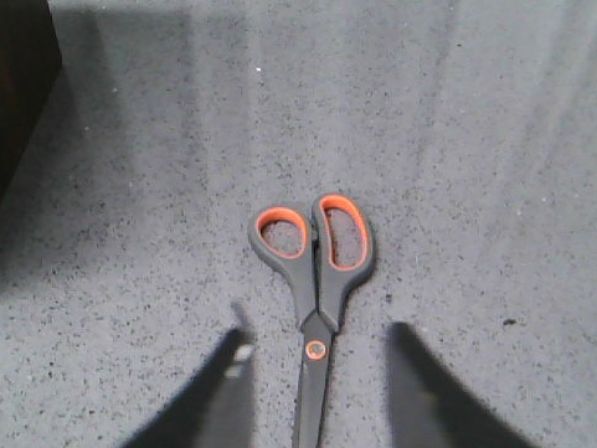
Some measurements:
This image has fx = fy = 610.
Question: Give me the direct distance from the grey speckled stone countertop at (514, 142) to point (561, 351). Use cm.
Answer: roughly 18.5 centimetres

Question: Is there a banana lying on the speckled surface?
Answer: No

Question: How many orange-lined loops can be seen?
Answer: Two

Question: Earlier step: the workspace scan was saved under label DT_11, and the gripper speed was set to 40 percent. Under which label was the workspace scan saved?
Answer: The workspace scan was saved under label DT_11.

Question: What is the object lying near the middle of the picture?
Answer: A pair of scissors

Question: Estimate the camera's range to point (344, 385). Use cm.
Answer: roughly 31.6 centimetres

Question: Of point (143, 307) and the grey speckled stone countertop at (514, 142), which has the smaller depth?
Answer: point (143, 307)

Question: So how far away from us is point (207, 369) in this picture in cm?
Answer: roughly 9.7 centimetres

